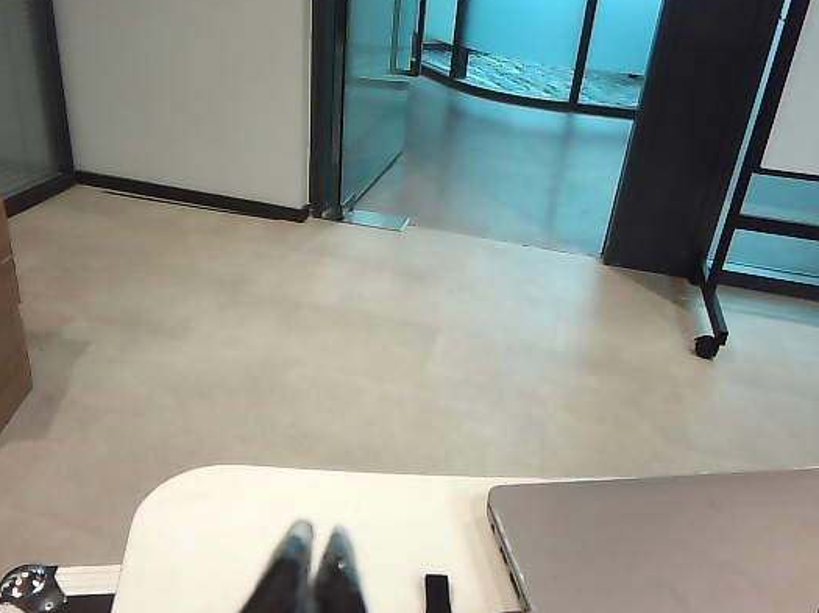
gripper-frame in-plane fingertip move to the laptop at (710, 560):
right 18.5 cm, down 24.2 cm
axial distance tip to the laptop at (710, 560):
20.0 cm
